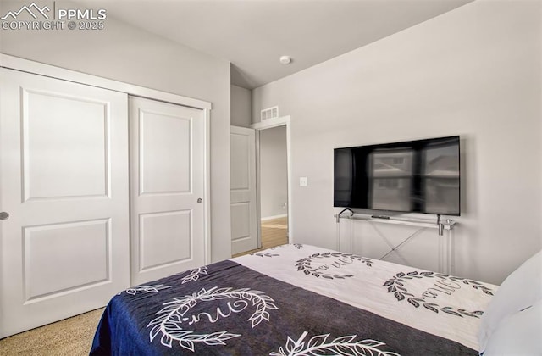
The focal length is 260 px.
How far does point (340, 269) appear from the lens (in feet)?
5.33

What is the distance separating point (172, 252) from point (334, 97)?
272cm

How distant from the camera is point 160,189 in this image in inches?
111

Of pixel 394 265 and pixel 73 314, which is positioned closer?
pixel 394 265

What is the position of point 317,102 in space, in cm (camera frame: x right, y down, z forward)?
(62, -102, 348)

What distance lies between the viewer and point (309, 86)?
141 inches

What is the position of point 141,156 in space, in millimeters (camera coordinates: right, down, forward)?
(-1349, -224, 2672)

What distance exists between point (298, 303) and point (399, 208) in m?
1.89

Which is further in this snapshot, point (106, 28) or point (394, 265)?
point (106, 28)

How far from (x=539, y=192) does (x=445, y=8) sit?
1788mm

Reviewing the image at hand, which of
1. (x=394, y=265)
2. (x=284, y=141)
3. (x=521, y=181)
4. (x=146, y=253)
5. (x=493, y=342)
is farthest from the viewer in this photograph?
(x=284, y=141)

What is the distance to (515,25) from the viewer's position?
83.5 inches

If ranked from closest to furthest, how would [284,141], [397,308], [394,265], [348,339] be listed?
1. [348,339]
2. [397,308]
3. [394,265]
4. [284,141]

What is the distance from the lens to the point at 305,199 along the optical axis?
3639 millimetres

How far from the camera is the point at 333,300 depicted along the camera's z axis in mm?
1218

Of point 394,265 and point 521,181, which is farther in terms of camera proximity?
point 521,181

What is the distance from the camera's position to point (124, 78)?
2525 millimetres

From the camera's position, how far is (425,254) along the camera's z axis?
2600 mm

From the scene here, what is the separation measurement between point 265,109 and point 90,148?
256 cm

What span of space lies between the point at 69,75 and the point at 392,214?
3.36 m

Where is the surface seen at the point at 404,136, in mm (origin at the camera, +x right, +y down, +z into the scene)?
(1420, -437, 2740)

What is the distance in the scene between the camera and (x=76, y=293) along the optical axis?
2260mm

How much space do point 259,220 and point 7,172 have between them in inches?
126
